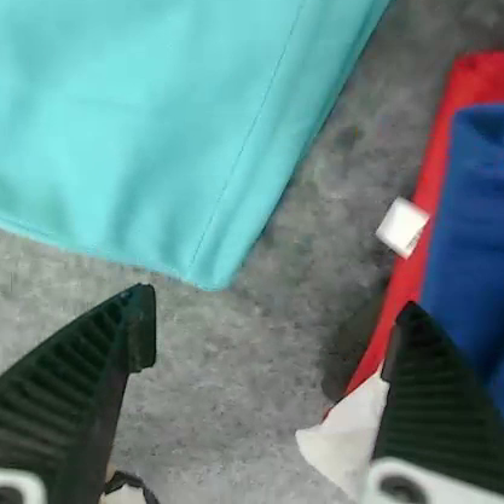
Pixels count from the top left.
Prompt: Teleop here, how wide is the small white tag so I can set the jaws? Tell me briefly.
Response: About 1.3 centimeters.

Prompt: Say the depth of the small white tag. Tell me briefly.
Response: Estimated at 18.2 centimeters.

Prompt: Work out how far the teal shirt is from the camera's viewpoint. Tell me briefly.
Response: The depth is 16.5 centimeters.

Prompt: Straight-line distance, the teal shirt @ (64, 68) to the small white tag @ (398, 226)? Tell me briefly.
Response: It comes to 11.9 centimeters.

